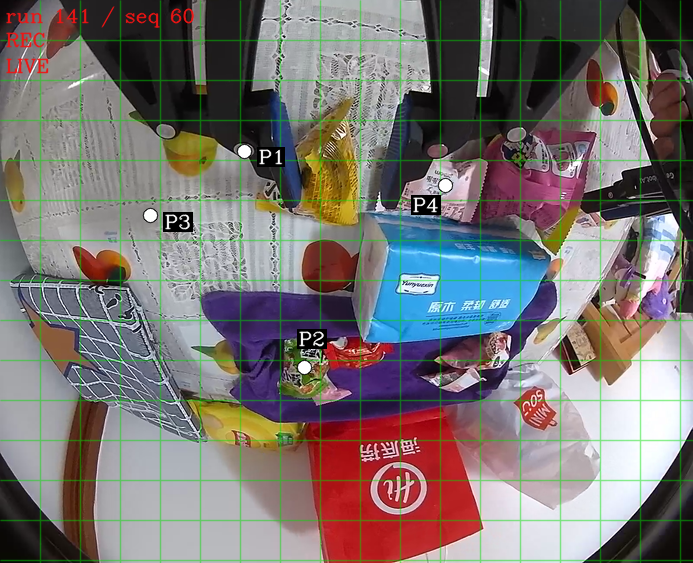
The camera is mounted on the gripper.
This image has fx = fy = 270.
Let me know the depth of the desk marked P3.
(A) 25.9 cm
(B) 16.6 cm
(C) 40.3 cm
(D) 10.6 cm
(B) 16.6 cm

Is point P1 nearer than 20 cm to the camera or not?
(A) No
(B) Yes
(B) Yes

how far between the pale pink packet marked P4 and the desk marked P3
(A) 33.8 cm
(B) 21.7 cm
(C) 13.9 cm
(B) 21.7 cm

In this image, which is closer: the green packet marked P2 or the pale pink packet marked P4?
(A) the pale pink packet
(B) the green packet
(A) the pale pink packet

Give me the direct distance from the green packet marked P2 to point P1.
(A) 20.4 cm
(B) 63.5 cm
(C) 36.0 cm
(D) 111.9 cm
(A) 20.4 cm

